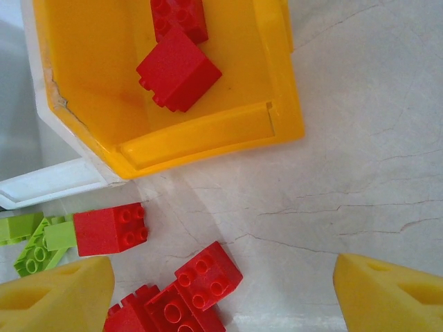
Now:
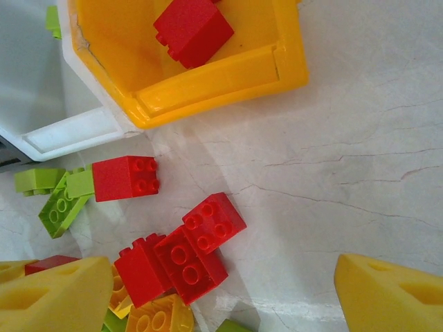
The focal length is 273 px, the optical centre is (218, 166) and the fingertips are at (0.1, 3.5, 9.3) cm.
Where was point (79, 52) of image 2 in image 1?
[56, 110]
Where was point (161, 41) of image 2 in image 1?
[145, 86]
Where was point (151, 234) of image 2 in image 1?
[141, 287]
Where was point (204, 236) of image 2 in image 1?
[199, 294]
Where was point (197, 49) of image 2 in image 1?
[184, 94]
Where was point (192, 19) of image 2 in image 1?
[178, 64]
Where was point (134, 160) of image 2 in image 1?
[120, 211]
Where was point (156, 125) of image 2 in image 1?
[142, 175]
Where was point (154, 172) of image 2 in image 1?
[142, 219]
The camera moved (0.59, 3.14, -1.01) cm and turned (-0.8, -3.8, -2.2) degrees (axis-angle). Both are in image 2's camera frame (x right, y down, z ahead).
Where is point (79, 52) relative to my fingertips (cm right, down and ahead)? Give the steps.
In image 1: (56, 110)
Lens distortion: small
With the camera's turn undone = (56, 110) rotated by (0.8, 3.8, 2.2) degrees = (81, 102)
Parallax in y = 102 - 52 = 50 px
Pixels from centre = 102 - 166 = -64 px
Depth = (focal length * move down - pixels from centre * move ahead) / parallax = (273 * 3.14 - (-64) * (-1.01)) / 50 = (857.22 - 64.64) / 50 = 792.58 / 50 = 15.9 cm
Right of the camera = (x - centre x) * depth / focal length = (79 - 218) * 15.9 / 273 = -8.1 cm
Down from the camera = (y - centre y) * depth / focal length = (52 - 166) * 15.9 / 273 = -6.6 cm
Offset = (right, down, depth) - fingertips = (-8.1, -6.6, 15.9) - (0.1, 3.5, 9.3) = (-8.2, -10.1, 6.6) cm
Is that point where the fingertips would close? no
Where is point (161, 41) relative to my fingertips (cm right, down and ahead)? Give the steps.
In image 1: (145, 86)
Lens distortion: small
With the camera's turn undone = (145, 86) rotated by (0.8, 3.8, 2.2) degrees = (167, 81)
Parallax in y = 81 - 41 = 40 px
Pixels from centre = 81 - 166 = -85 px
Depth = (focal length * move down - pixels from centre * move ahead) / parallax = (273 * 3.14 - (-85) * (-1.01)) / 40 = (857.22 - 85.85) / 40 = 771.37 / 40 = 19.3 cm
Right of the camera = (x - centre x) * depth / focal length = (161 - 218) * 19.3 / 273 = -4.0 cm
Down from the camera = (y - centre y) * depth / focal length = (41 - 166) * 19.3 / 273 = -8.8 cm
Offset = (right, down, depth) - fingertips = (-4.0, -8.8, 19.3) - (0.1, 3.5, 9.3) = (-4.1, -12.3, 10.0) cm
Is that point where the fingertips would close? no
